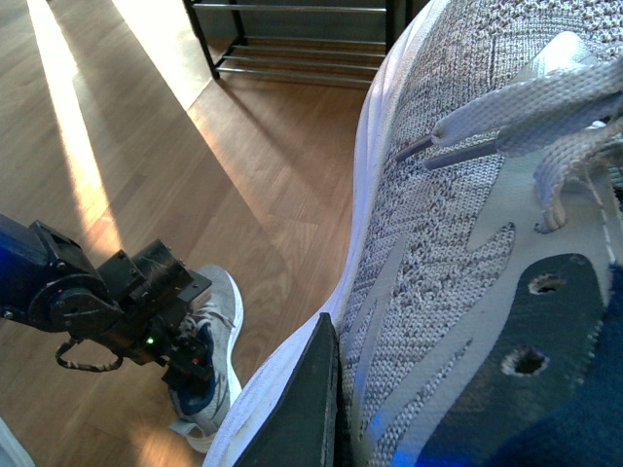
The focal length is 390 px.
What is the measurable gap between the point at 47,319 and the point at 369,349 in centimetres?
33.4

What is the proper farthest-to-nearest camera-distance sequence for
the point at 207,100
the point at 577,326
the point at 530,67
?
the point at 207,100, the point at 530,67, the point at 577,326

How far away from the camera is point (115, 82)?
1127 millimetres

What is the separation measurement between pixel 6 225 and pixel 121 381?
1.263 ft

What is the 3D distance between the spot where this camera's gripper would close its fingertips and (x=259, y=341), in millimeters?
504

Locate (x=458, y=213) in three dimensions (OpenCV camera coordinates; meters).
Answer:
(0.032, -0.005, 0.084)

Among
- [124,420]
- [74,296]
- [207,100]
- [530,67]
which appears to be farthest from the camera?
[207,100]

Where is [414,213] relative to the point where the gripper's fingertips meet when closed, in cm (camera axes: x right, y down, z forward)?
(1.6, -2.8, -0.8)

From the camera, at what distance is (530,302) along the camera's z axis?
6.6 centimetres

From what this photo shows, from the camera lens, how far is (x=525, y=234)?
0.07 m

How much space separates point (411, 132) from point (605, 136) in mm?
52

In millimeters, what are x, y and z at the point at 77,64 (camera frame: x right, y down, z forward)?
(-739, -548, 1210)

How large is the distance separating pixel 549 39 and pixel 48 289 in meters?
0.35

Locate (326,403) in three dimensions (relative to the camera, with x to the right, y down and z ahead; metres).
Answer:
(0.003, 0.029, 0.067)

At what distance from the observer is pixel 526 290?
67mm

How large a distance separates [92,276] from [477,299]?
13.57 inches

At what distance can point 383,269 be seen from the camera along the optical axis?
89 millimetres

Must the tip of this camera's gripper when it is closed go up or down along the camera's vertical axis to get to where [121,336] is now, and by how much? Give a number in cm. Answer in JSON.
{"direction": "down", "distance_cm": 7.2}

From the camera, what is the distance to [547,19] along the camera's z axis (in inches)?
4.27

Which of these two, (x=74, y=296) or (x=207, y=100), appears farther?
(x=207, y=100)

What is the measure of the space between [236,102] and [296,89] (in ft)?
0.53

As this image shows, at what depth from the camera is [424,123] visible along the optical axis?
11.1 centimetres

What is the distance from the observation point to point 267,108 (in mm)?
970

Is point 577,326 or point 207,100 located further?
point 207,100

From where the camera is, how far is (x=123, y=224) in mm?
767

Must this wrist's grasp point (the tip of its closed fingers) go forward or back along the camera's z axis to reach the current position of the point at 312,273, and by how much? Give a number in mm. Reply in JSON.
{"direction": "forward", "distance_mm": 548}
